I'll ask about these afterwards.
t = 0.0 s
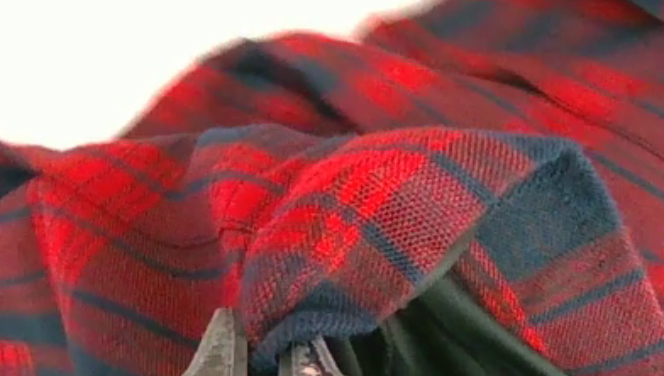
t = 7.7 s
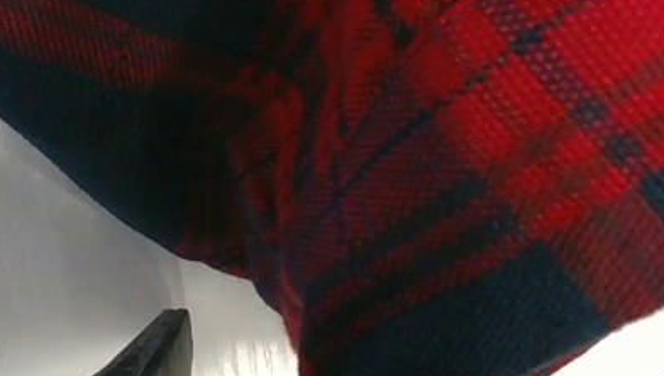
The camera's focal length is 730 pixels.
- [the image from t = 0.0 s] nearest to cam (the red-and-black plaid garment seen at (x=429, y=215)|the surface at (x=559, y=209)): the red-and-black plaid garment seen at (x=429, y=215)
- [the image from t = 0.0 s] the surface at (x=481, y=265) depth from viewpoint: 16 cm
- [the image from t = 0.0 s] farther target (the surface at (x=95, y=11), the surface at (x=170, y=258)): the surface at (x=95, y=11)
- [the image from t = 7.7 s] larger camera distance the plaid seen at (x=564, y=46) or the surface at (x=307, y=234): the surface at (x=307, y=234)
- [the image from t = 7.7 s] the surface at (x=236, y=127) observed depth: 14 cm
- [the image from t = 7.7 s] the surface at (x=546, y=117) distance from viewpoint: 9 cm
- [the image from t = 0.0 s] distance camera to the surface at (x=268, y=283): 12 cm
